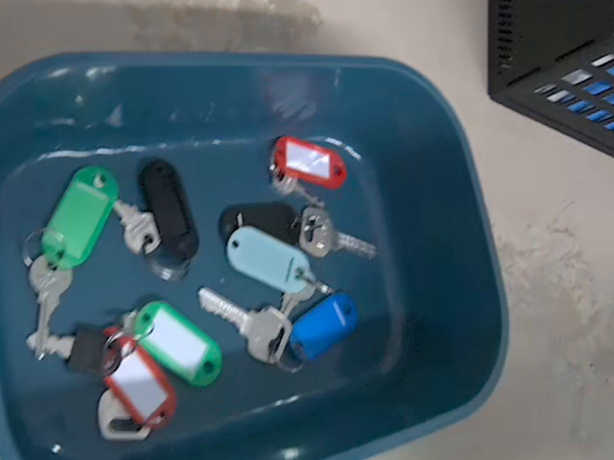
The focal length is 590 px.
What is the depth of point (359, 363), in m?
0.321
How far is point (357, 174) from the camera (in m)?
0.344
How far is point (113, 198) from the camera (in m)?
0.272
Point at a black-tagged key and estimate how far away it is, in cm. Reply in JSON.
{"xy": [272, 218], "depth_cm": 31.3}
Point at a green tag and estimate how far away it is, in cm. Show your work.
Pixel: (92, 192)
Edge pixels: (55, 267), (104, 168)
Apparent span = √((104 − 55)² + (267 − 168)²) = 110 px
Actual span ≈ 4.9 cm
Depth = focal length × actual span ÷ apparent span = 590 × 4.9 ÷ 110 = 26.3 cm
